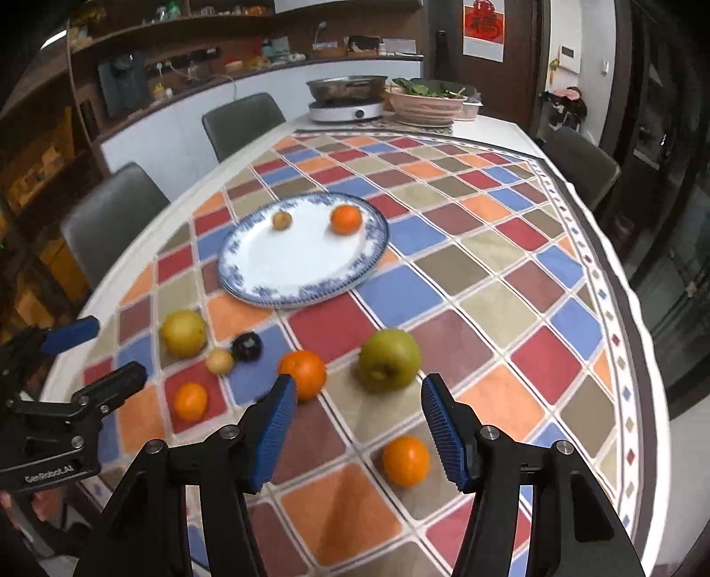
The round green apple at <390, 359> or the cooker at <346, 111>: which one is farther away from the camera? the cooker
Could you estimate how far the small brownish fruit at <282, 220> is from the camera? roughly 13.5 inches
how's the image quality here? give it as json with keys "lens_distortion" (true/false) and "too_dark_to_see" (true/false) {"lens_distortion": true, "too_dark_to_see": false}
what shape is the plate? oval
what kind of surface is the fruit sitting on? it's on a table with a colourful diamond-checked pattern.
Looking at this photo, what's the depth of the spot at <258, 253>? roughly 12.9 inches
